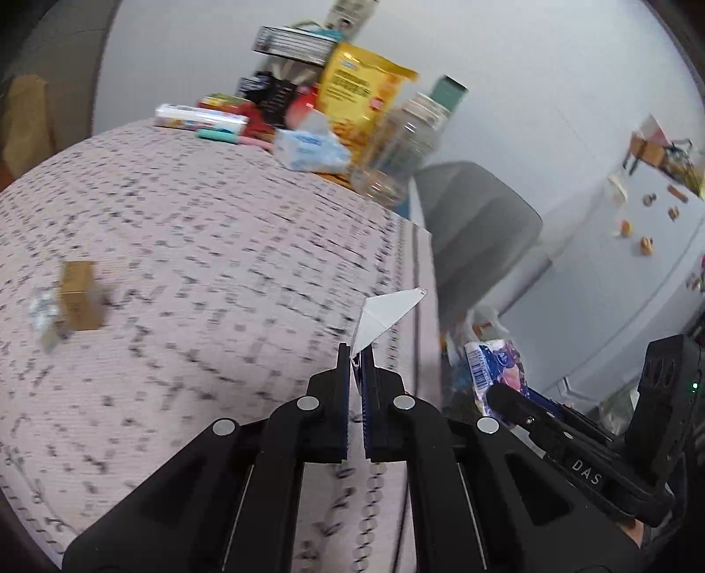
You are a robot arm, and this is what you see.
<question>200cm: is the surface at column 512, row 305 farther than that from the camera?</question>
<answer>no</answer>
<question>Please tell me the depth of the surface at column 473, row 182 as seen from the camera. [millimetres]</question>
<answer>~760mm</answer>
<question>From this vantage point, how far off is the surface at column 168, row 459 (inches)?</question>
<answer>~4.4in</answer>
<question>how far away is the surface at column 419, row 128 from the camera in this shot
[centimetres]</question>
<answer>~41.5cm</answer>
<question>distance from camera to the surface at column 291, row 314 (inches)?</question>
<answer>~9.4in</answer>
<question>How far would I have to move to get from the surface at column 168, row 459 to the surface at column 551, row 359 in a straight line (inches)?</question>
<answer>~43.7in</answer>
